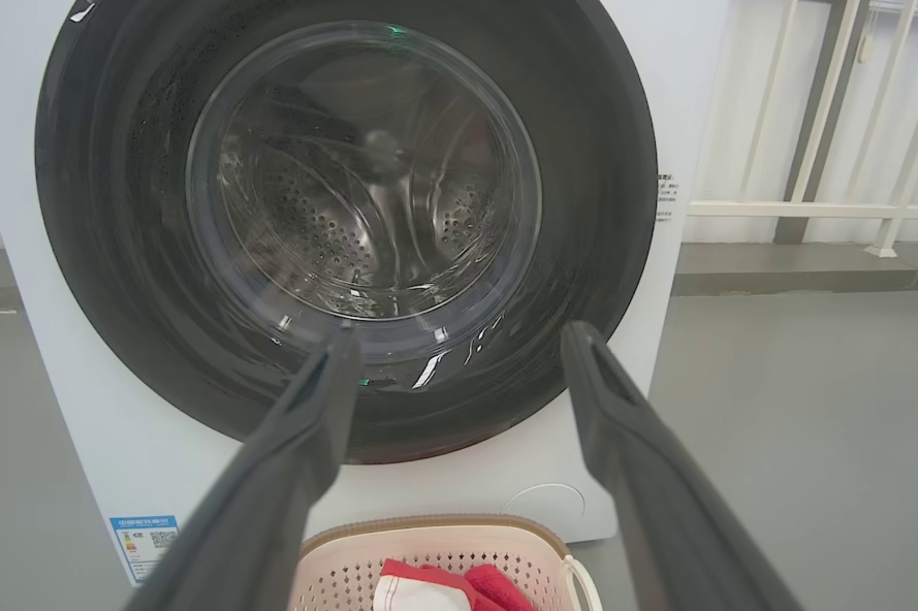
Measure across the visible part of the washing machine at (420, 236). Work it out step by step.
Physical span: about 57.1 cm
Opposite edges: (3, 236), (679, 236)
Span in the image = 679 - 3 = 676 px
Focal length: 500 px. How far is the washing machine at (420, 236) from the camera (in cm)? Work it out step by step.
Distance from the camera = focal length * physical span / span in the image = 500 * 57.1 / 676 = 42.2 cm
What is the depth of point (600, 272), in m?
0.45
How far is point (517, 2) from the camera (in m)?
0.34
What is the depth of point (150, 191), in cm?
38.2
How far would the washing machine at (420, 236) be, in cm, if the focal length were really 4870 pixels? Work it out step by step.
Distance from the camera = focal length * physical span / span in the image = 4870 * 57.1 / 676 = 411.4 cm
